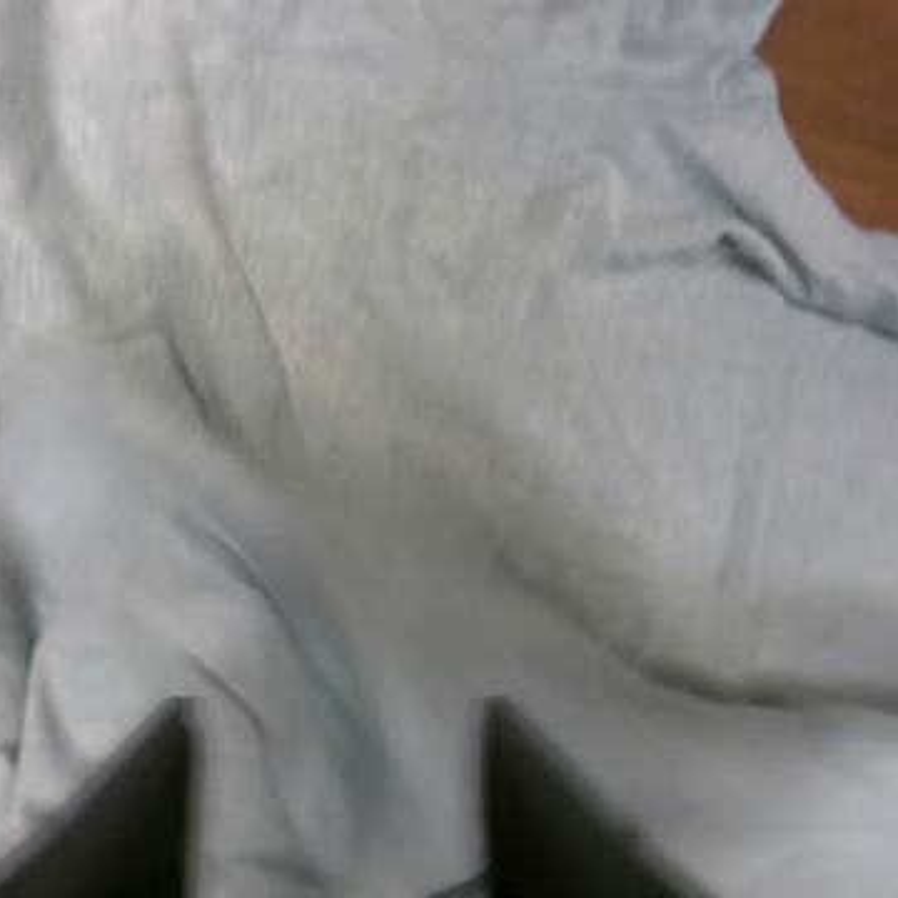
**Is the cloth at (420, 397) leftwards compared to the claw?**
no

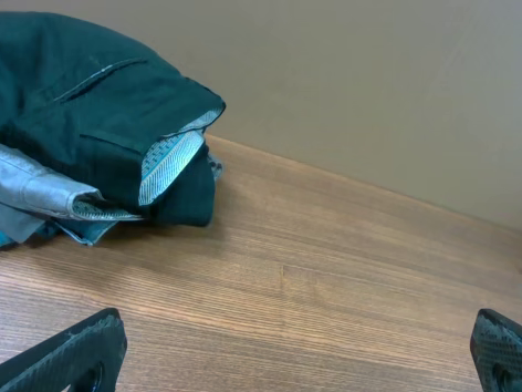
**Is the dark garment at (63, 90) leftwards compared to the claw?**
yes

